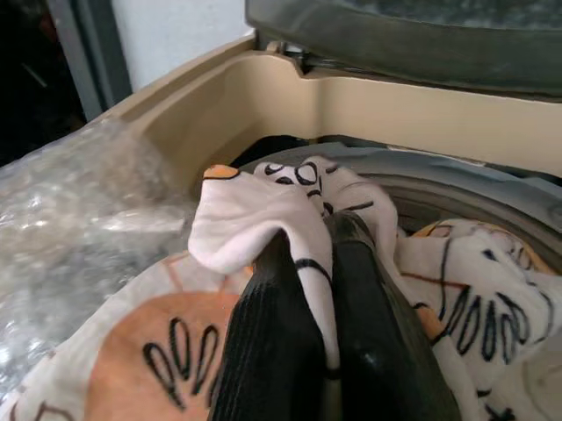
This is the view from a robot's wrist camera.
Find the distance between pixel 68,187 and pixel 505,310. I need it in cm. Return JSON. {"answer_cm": 17.2}
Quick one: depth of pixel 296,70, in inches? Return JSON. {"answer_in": 14.6}
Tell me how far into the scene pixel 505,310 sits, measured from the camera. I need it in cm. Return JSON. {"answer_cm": 8.4}
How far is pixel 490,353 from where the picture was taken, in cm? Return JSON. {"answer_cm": 8.2}
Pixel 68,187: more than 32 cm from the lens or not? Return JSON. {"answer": false}
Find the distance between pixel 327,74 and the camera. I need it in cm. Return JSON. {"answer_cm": 37.1}
